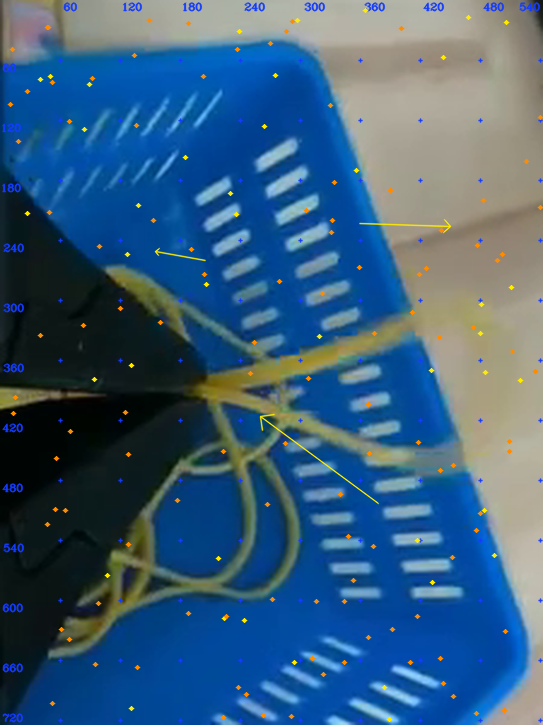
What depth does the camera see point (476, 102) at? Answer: By my estimate, point (476, 102) is 29.8 centimeters from the camera.
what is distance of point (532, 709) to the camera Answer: The estimated depth of point (532, 709) from the camera is 25.9 centimeters.
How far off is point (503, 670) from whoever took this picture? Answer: Point (503, 670) is at a depth of 17.5 centimeters.
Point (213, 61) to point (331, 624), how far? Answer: The straight-line distance between point (213, 61) and point (331, 624) is 14.3 centimeters.
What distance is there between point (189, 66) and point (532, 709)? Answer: Taking depth into account, point (189, 66) and point (532, 709) are 22.7 centimeters apart.
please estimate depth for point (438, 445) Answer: The camera is separated from point (438, 445) by 17.8 centimeters.
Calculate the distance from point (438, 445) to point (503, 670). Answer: Point (438, 445) and point (503, 670) sit about 5.2 centimeters from each other.
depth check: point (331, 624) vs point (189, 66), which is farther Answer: Of the pair point (331, 624) and point (189, 66), the one farther out is point (331, 624).
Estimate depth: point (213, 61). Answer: By my estimate, point (213, 61) is 15.7 centimeters from the camera.
